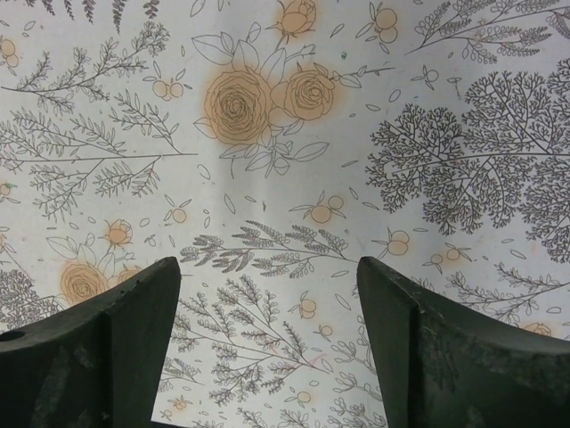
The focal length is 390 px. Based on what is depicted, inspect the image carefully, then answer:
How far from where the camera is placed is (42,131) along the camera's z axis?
0.24m

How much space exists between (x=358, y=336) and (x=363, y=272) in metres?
0.11

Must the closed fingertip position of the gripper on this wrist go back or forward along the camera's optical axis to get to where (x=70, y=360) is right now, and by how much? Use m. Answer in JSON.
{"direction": "back", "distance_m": 0.080}

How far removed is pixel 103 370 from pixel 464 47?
8.07 inches

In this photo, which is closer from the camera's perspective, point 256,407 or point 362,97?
point 362,97

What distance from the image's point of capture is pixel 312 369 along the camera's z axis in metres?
0.26

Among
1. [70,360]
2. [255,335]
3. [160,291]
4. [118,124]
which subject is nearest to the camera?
[70,360]

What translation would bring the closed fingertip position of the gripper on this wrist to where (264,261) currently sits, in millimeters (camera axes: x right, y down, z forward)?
(-7, 10, 92)

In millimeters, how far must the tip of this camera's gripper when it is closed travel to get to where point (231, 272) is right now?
103

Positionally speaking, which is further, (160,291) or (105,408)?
(160,291)

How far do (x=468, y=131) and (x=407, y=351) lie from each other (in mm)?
144

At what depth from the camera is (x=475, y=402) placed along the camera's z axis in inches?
2.61

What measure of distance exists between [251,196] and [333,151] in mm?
55

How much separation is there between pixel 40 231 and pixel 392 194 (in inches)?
9.40

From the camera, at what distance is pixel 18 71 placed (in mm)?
237

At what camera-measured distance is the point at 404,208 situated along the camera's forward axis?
21.7 cm

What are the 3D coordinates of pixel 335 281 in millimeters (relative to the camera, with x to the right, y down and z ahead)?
(30, 41, 236)

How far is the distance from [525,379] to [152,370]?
10.0 cm

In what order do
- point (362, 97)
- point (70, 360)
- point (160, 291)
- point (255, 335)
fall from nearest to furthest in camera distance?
point (70, 360) → point (160, 291) → point (362, 97) → point (255, 335)

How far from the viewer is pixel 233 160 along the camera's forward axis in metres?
0.23

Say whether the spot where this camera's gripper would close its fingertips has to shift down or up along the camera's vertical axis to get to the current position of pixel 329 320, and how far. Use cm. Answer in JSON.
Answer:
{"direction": "down", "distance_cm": 4.7}

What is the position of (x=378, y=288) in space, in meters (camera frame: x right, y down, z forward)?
(0.030, 0.024, 0.123)

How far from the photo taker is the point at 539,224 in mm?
207

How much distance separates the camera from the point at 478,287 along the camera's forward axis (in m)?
0.22

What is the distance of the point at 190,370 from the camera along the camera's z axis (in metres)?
0.27

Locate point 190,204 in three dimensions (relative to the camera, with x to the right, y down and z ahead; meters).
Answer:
(-0.059, -0.006, 0.239)
